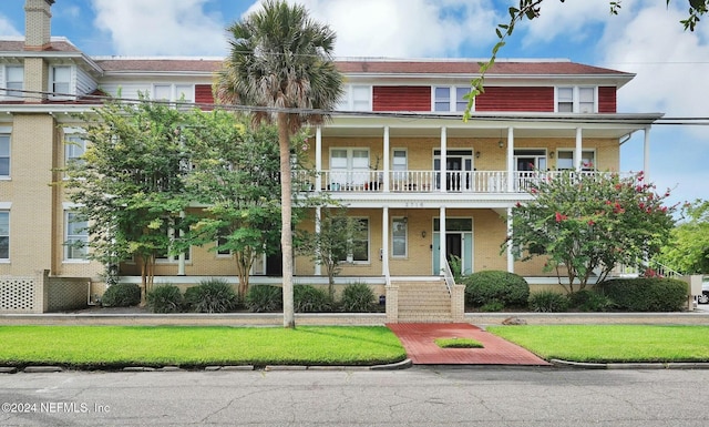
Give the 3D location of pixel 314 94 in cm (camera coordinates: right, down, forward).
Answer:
(-109, -320, 1512)

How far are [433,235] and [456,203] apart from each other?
297cm

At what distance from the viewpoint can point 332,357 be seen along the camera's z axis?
11.5m

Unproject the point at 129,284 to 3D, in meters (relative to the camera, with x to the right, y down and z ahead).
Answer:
(-8.30, 2.61, 20.64)

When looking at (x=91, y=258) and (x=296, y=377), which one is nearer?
(x=296, y=377)

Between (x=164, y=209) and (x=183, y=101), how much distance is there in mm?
4743

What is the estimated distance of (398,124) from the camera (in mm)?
22344

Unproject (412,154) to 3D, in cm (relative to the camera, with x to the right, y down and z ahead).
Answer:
(256, -258, 2466)

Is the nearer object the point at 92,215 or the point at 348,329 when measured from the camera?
the point at 348,329

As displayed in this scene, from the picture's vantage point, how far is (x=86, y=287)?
2127 cm

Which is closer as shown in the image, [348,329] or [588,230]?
[348,329]

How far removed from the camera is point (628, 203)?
18.8 meters

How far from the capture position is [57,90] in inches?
902

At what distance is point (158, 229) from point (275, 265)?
5776 millimetres

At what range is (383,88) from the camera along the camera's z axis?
24500mm

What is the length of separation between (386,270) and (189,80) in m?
12.1

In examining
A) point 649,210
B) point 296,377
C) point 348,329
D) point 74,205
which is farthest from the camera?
point 74,205

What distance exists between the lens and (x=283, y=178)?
1559cm

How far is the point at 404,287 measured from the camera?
2011 cm

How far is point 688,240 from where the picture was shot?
37.7 metres

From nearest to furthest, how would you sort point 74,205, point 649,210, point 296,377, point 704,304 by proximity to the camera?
point 296,377, point 649,210, point 74,205, point 704,304

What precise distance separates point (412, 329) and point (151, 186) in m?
10.4

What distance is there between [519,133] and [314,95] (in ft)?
38.2
